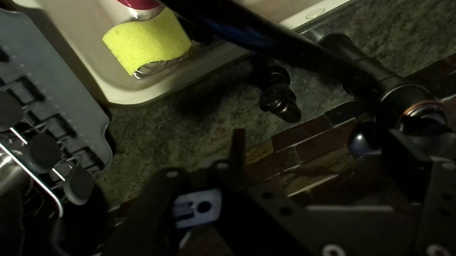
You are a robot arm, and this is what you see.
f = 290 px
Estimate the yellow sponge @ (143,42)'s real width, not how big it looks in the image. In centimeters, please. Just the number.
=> 6.4
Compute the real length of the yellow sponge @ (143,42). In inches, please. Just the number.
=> 4.5
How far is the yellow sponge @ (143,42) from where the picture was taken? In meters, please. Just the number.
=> 0.456
